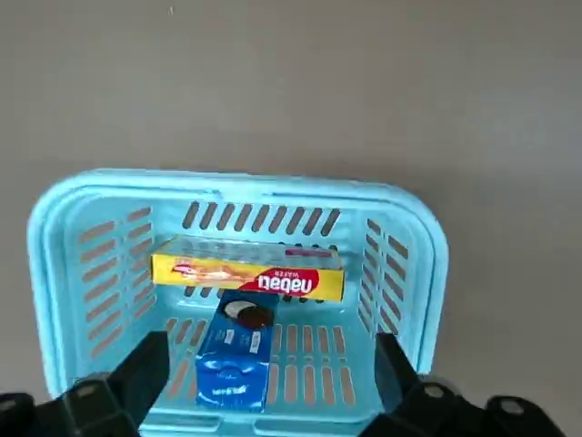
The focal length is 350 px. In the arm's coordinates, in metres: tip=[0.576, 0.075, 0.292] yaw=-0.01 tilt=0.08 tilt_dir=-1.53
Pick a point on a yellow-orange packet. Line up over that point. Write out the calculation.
Yellow-orange packet: pixel (247, 270)
Spot straight below the gripper: (288, 214)
Error right in the image ≈ -0.039 m
Error up in the image ≈ -0.038 m
Image right, in the arm's axes = (cos(yaw), sin(yaw)) = (cos(-0.01), sin(-0.01)) = (1.000, -0.010)
Image up, in the arm's axes = (-sin(yaw), cos(yaw)) = (0.010, 1.000)
Move = error right × image right + error up × image up = -0.039 × (1.000, -0.010) + (-0.038) × (0.010, 1.000) = (-0.039, -0.038) m
Target = tip + move = (0.576, 0.075) + (-0.039, -0.038) = (0.537, 0.037) m
Length of the move = √((-0.039)² + (-0.038)²) = 0.054 m
Lined up before the move (within 0.02 m)? 0.054 ≥ 0.02, so no
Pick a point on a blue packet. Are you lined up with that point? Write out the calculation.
Blue packet: pixel (232, 355)
Spot straight below the gripper: (288, 214)
Error right in the image ≈ -0.044 m
Error up in the image ≈ -0.089 m
Image right, in the arm's axes = (cos(yaw), sin(yaw)) = (cos(-0.01), sin(-0.01)) = (1.000, -0.010)
Image up, in the arm's axes = (-sin(yaw), cos(yaw)) = (0.010, 1.000)
Move = error right × image right + error up × image up = -0.044 × (1.000, -0.010) + (-0.089) × (0.010, 1.000) = (-0.045, -0.089) m
Target = tip + move = (0.576, 0.075) + (-0.045, -0.089) = (0.531, -0.014) m
Length of the move = √((-0.045)² + (-0.089)²) = 0.100 m
Lined up (within 0.02 m)? 0.100 ≥ 0.02, so no
